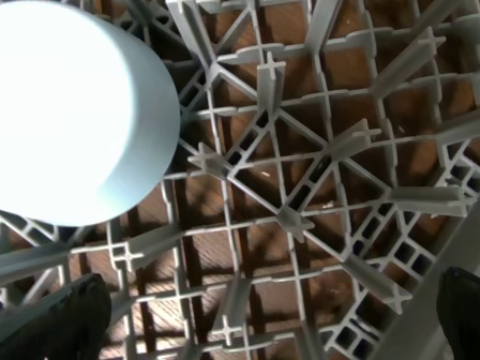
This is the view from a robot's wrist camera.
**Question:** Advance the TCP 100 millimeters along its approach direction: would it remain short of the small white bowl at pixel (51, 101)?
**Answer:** No.

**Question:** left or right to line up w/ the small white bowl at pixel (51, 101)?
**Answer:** Left.

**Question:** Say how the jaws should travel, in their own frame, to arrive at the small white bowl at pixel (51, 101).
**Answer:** Left 94 millimeters; up 32 millimeters; forward 78 millimeters.

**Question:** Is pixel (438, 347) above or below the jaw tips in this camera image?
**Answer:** Below.

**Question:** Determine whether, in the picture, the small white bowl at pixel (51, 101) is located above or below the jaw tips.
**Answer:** Above.

